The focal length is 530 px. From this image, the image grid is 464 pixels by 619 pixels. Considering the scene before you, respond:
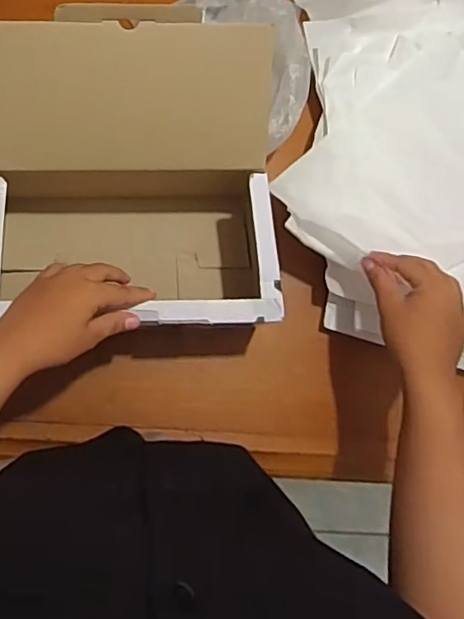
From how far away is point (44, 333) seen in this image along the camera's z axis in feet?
1.383

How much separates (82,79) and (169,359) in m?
0.307

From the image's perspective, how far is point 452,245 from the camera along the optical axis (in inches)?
25.13

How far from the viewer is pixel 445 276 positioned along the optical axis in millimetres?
554

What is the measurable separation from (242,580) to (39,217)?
0.381 metres

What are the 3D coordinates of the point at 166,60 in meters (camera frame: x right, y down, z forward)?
(-0.060, -0.238, 0.467)

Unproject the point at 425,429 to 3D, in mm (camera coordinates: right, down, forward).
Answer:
(142, 78, 502)

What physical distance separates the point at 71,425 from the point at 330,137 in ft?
1.387

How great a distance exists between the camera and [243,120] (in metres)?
0.511

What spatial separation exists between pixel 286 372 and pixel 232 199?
0.192 m

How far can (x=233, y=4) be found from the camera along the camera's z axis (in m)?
0.563

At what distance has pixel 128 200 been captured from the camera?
607mm

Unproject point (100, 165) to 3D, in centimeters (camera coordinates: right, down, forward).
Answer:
(-13.3, -14.7, 51.3)

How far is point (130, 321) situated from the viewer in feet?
1.609

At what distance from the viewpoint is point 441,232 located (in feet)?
2.102

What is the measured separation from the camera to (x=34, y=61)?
42.8cm
